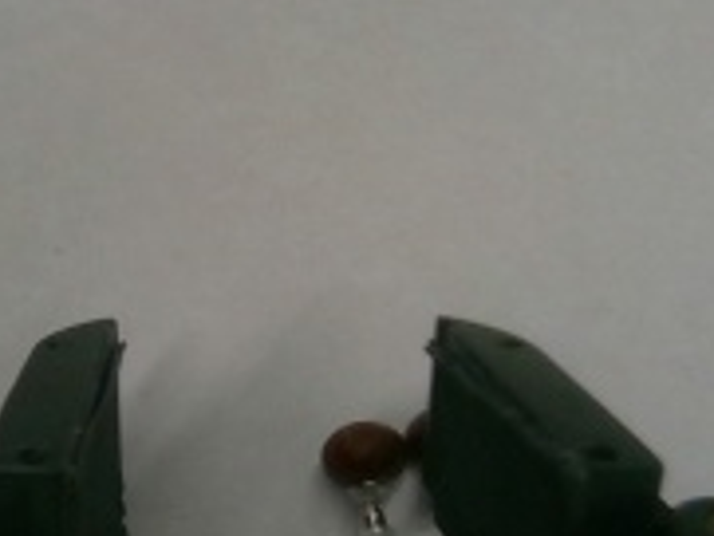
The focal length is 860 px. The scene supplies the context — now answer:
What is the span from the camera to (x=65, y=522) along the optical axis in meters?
0.065

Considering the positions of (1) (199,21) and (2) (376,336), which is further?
(1) (199,21)

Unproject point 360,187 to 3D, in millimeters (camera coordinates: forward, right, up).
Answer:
(143, 0, 13)

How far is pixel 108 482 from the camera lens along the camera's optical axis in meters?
0.083

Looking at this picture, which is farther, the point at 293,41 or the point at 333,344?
the point at 293,41

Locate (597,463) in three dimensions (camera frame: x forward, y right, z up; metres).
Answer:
(0.073, 0.019, -0.016)

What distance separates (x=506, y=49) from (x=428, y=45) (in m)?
0.014

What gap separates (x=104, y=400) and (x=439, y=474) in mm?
41

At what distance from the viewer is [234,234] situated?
0.133 meters

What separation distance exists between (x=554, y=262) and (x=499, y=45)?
4.4 centimetres

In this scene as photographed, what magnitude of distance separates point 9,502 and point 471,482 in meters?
0.047

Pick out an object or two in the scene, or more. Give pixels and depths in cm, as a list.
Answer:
- small dark red bead earring (372, 459): 11.6 cm

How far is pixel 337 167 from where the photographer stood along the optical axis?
14.3cm

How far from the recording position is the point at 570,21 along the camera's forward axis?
17.1 cm

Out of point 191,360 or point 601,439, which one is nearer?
point 601,439

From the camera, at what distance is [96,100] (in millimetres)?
138

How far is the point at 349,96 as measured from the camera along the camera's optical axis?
0.151m

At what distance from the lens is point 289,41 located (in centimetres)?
15.4
